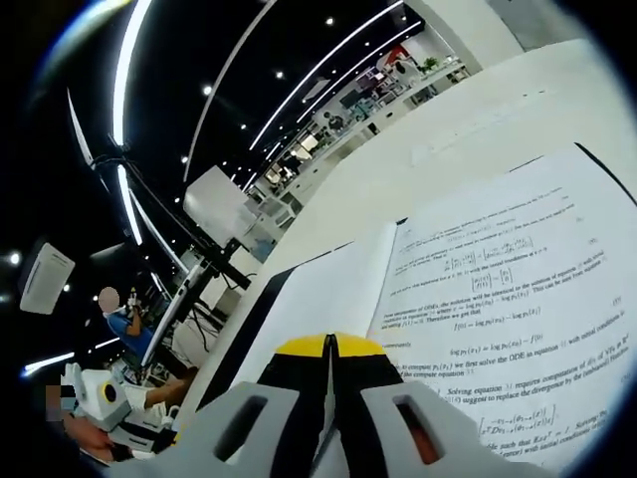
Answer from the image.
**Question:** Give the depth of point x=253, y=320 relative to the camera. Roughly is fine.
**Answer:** 32 centimetres.

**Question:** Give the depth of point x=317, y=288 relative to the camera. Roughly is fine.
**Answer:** 24 centimetres.

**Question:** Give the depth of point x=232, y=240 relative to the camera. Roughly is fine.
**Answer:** 423 centimetres.

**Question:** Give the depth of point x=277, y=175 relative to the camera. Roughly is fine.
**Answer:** 513 centimetres.

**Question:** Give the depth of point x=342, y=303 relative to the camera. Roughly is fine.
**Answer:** 18 centimetres.

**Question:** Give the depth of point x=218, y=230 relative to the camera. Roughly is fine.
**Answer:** 414 centimetres.

